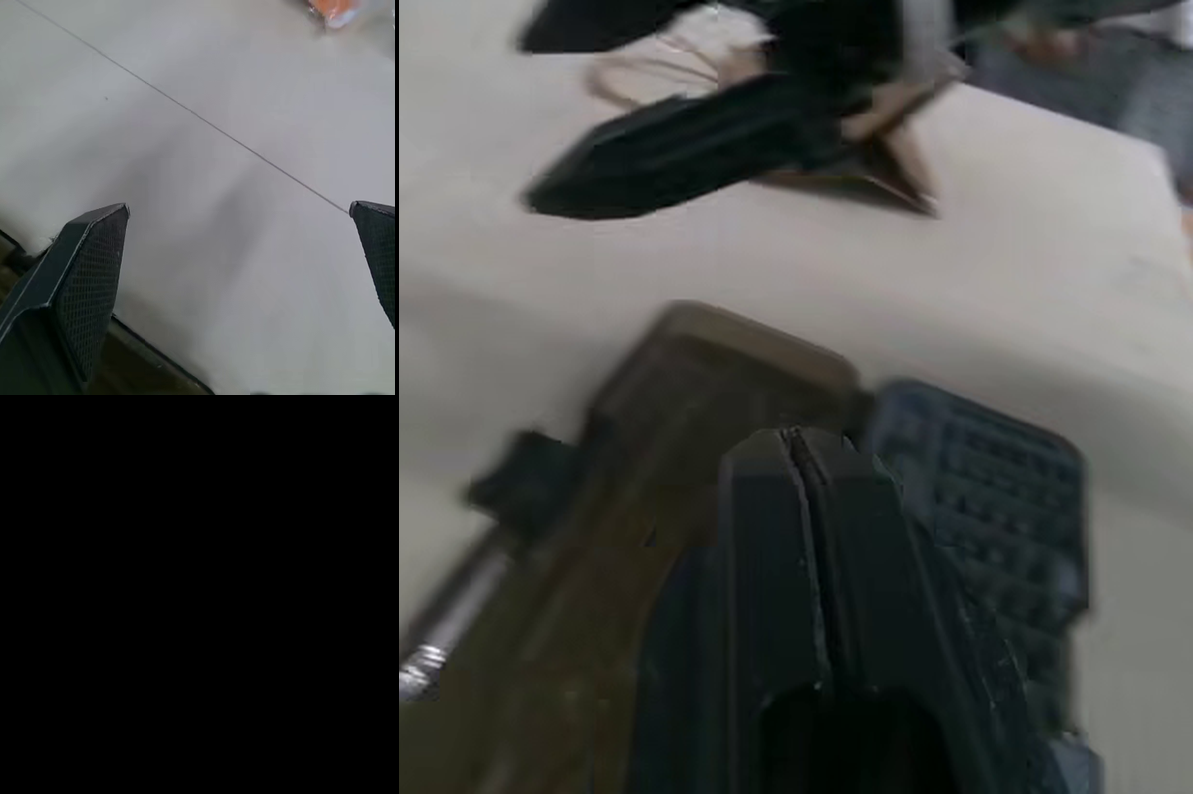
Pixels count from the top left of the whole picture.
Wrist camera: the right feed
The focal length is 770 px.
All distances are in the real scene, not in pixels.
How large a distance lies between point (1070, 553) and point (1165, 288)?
275 mm

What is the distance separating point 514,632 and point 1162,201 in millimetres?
560

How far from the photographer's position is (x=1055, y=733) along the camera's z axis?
0.638 ft

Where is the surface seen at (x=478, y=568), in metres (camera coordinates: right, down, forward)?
(-0.079, 0.043, 0.183)

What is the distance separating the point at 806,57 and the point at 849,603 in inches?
6.10

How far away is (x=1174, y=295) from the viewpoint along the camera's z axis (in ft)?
1.489

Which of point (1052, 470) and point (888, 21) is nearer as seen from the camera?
point (888, 21)

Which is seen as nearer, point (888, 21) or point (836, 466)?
point (836, 466)

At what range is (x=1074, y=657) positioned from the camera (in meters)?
0.229

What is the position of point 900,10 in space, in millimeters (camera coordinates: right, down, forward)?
(25, -93, 185)

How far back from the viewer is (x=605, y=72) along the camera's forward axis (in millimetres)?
467

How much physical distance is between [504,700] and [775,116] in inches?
5.83

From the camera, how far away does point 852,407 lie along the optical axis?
271 mm

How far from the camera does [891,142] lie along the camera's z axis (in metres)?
0.421

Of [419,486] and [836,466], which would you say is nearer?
[836,466]

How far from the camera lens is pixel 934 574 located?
68mm

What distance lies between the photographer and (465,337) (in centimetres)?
24.9
